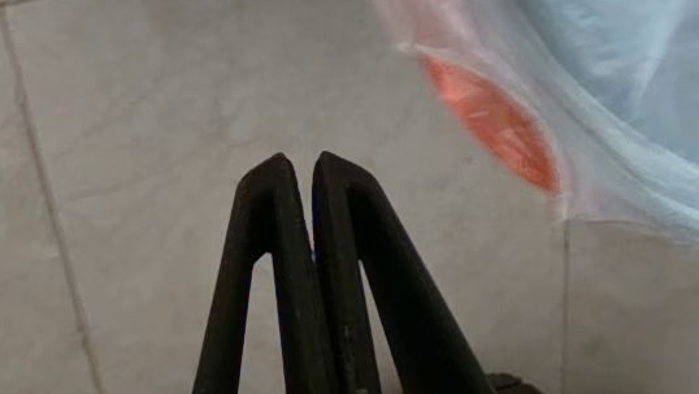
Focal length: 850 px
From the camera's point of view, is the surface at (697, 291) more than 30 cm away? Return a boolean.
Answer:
true
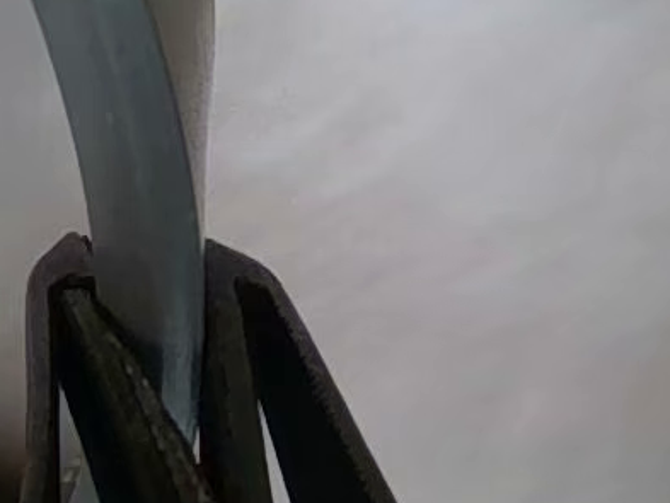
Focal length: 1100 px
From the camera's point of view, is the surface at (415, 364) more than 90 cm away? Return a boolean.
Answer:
false
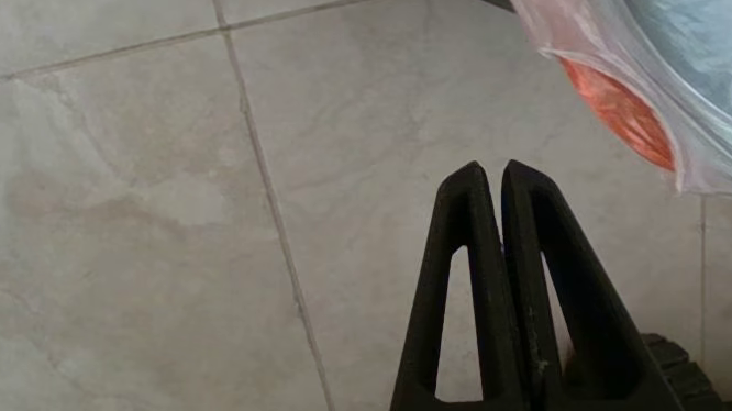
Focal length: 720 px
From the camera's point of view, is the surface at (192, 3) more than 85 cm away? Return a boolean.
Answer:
false
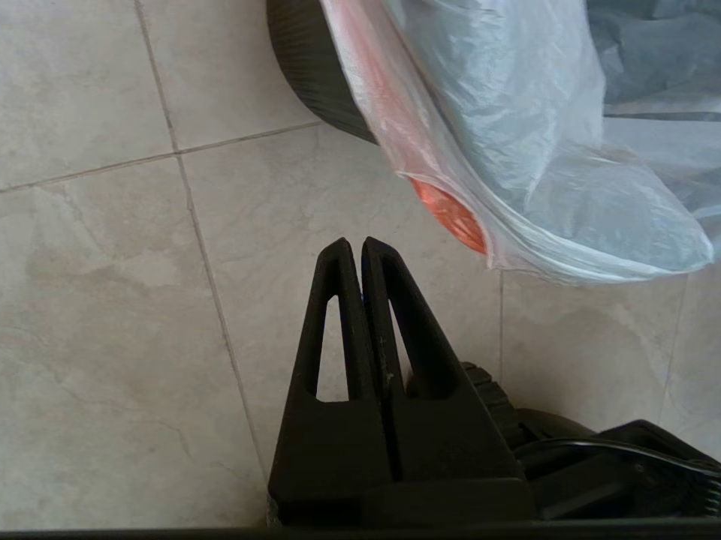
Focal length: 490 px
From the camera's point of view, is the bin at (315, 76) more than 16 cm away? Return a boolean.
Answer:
true
